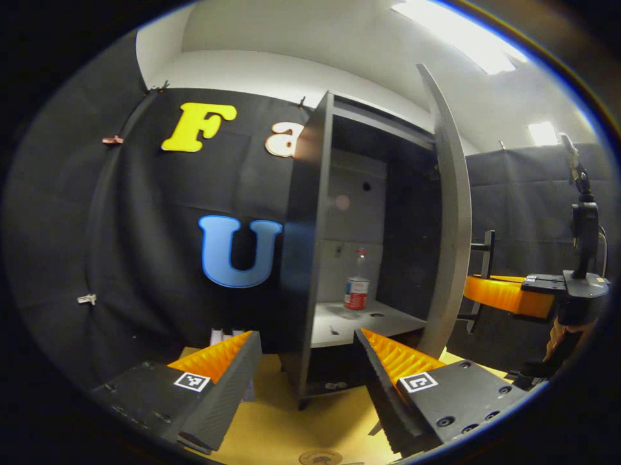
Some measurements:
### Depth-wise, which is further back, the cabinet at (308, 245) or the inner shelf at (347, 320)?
the inner shelf

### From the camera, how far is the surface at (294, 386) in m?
0.392 m

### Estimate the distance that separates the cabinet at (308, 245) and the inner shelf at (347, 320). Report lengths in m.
0.293 m

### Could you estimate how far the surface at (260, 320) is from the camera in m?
0.760 m

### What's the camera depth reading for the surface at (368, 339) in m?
0.125 m

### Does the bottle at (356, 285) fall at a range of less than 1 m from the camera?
yes

